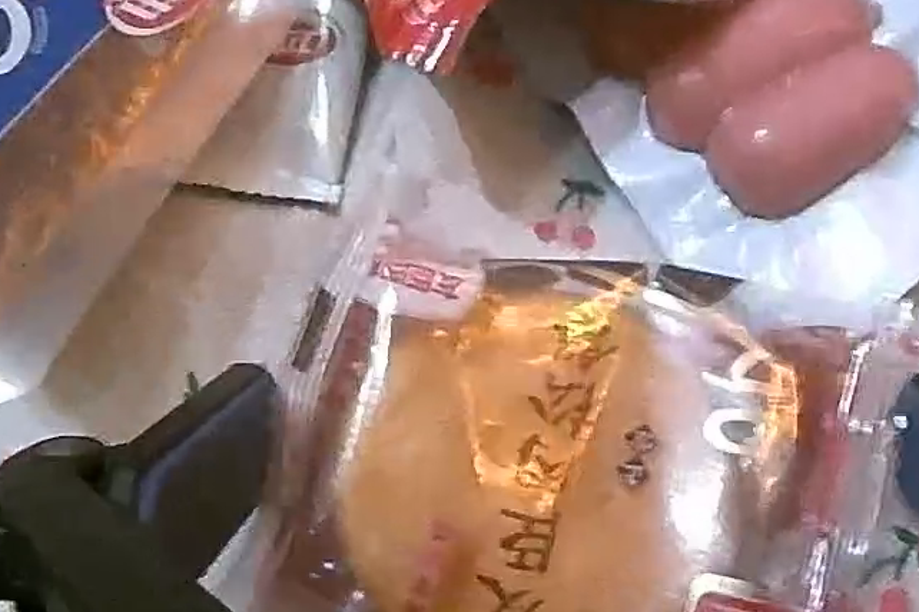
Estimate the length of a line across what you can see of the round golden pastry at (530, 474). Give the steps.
Real span ≈ 4.8 cm
Edges: (375, 397), (717, 568)
Span in the image = √((717 − 375)² + (568 − 397)²) = 382 px
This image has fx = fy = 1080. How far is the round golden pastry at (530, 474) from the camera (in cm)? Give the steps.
Distance from the camera = focal length × real span ÷ span in the image = 1080 × 4.8 ÷ 382 = 13.6 cm
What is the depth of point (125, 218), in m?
0.145
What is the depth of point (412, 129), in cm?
18.1
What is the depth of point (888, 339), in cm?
15.4
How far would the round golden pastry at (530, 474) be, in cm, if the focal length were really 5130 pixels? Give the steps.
Distance from the camera = focal length × real span ÷ span in the image = 5130 × 4.8 ÷ 382 = 64.5 cm
